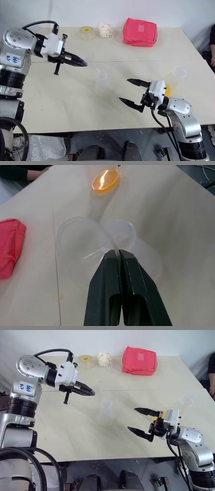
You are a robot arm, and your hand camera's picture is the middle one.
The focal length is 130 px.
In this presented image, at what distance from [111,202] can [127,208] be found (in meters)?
0.067

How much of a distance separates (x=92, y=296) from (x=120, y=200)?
0.361 meters

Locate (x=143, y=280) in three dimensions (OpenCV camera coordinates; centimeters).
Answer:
(1.8, 1.7, 6.5)

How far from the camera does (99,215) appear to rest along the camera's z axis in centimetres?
39.3

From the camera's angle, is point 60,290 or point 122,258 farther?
point 60,290

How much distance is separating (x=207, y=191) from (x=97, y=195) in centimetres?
30.0

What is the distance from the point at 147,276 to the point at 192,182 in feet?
1.124

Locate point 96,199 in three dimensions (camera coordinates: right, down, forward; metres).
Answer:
(-0.036, -0.154, 0.438)

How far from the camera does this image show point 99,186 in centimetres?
43.8

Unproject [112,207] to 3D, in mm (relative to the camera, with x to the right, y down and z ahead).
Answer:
(15, -113, 386)

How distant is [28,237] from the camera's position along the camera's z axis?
533mm

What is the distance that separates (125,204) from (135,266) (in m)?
0.321

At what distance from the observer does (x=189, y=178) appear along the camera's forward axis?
0.315 m

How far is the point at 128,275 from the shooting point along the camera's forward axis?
0.066 m

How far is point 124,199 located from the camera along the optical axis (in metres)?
0.376

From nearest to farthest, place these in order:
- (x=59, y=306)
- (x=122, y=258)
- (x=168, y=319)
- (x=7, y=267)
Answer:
(x=168, y=319), (x=122, y=258), (x=59, y=306), (x=7, y=267)

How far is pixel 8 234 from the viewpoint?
0.471m

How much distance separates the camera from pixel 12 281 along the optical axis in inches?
17.36

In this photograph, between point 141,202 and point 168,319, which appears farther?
point 141,202

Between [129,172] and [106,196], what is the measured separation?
0.113 meters

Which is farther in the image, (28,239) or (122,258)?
(28,239)

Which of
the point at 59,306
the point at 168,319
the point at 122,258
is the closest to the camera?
the point at 168,319

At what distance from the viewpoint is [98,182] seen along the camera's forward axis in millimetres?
449
